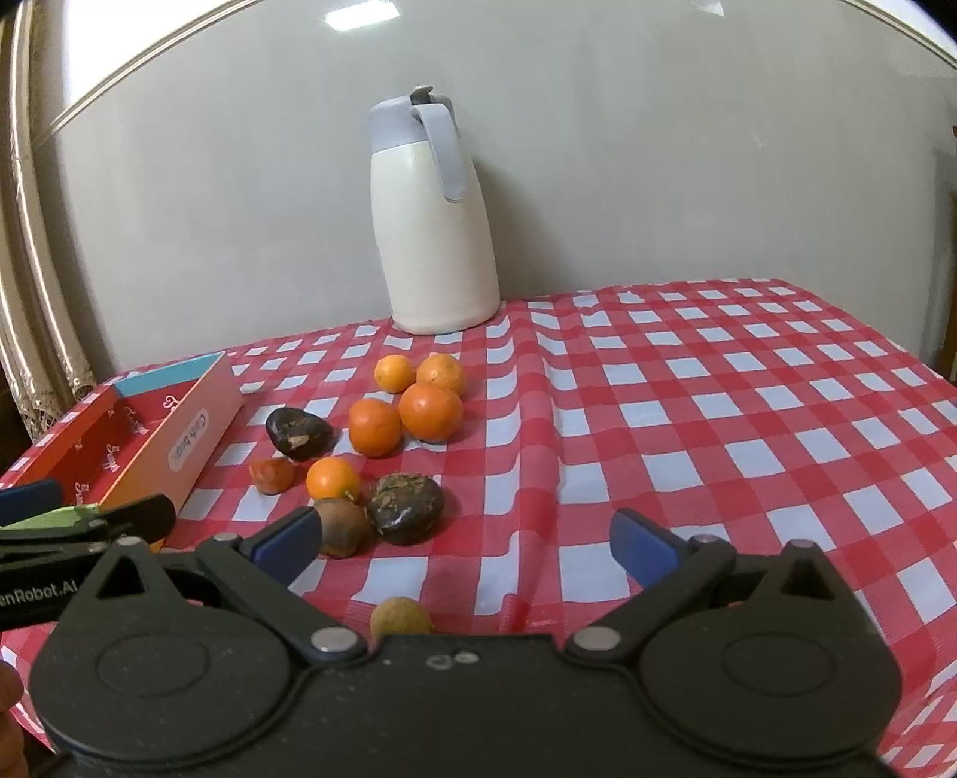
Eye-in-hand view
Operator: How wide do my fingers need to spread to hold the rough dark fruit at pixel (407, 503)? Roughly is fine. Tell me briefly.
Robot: 4 cm, roughly.
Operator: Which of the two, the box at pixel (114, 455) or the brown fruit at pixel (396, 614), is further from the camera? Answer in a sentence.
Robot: The box is more distant.
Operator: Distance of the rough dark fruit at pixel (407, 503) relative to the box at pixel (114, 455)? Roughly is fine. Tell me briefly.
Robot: Somewhere around 37 cm.
